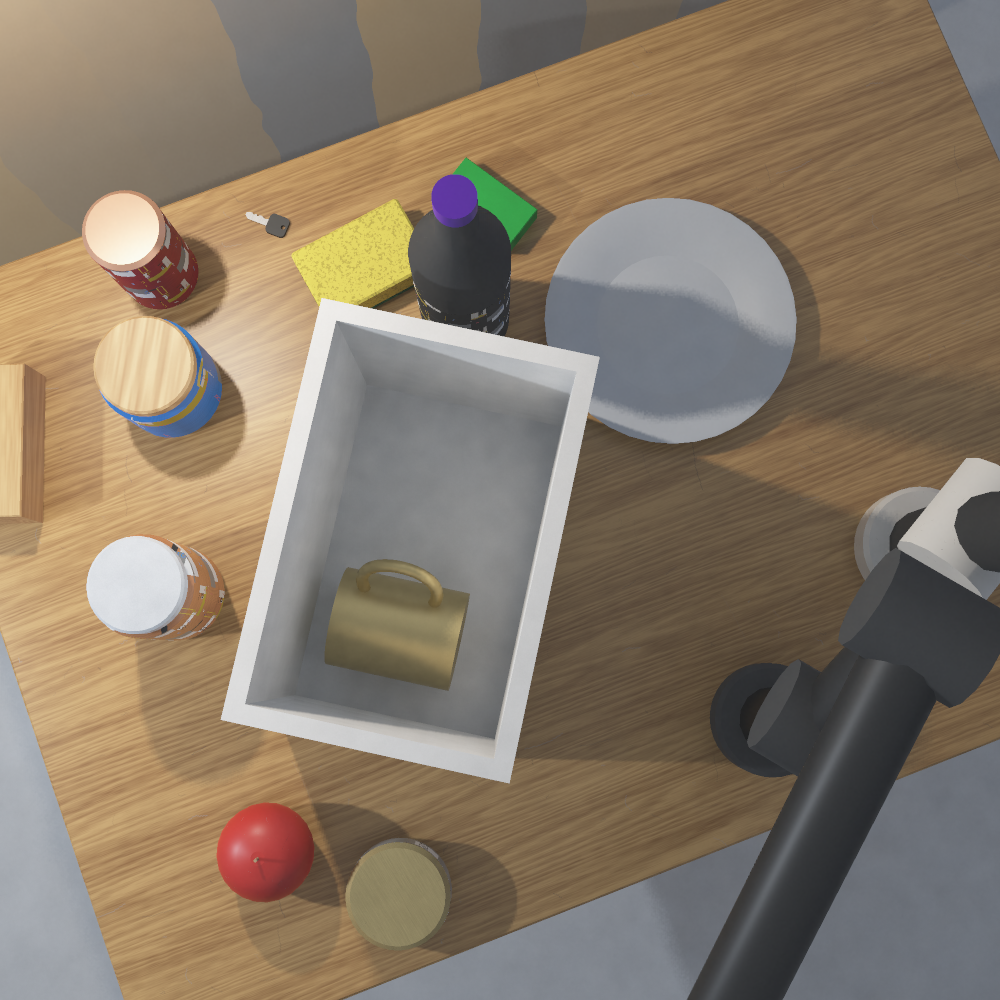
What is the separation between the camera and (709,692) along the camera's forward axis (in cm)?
109.8

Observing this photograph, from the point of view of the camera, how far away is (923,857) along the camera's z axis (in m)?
1.69

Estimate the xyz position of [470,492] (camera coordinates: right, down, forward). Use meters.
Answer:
(-0.025, -0.006, 1.115)

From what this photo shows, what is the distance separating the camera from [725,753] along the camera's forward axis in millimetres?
1068

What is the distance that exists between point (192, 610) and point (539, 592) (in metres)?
0.29

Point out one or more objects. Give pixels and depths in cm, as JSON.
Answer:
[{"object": "sponge", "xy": [360, 259], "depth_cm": 110.6}]

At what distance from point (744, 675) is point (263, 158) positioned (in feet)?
2.42

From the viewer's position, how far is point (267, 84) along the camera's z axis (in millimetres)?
1216

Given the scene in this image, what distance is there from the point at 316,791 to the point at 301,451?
33.6 centimetres

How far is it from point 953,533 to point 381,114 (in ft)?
2.50

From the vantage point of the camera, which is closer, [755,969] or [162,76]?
[755,969]

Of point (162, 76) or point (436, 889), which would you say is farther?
point (162, 76)

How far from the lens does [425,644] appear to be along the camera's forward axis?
3.345 ft

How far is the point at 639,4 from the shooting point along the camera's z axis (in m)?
1.34

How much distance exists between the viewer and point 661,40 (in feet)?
3.83

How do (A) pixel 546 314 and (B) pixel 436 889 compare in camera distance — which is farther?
(A) pixel 546 314

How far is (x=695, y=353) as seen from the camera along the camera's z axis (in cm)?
112.9

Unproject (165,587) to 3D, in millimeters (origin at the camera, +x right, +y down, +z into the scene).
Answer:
(-251, 66, 972)
